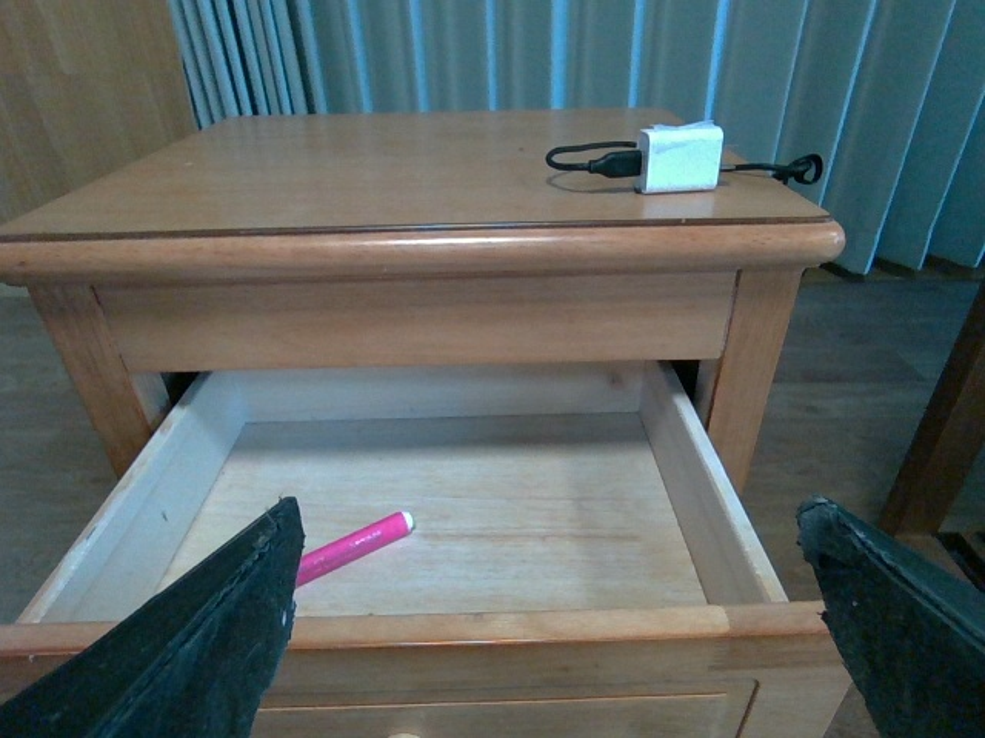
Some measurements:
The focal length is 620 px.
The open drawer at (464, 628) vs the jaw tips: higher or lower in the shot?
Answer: Lower
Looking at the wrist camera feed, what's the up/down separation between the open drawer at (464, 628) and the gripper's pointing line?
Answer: Down 12.7 centimeters
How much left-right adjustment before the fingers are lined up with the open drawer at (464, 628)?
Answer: Left 1.9 centimeters
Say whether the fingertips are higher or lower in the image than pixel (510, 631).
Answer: Higher
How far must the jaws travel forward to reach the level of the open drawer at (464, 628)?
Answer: 7.6 centimeters
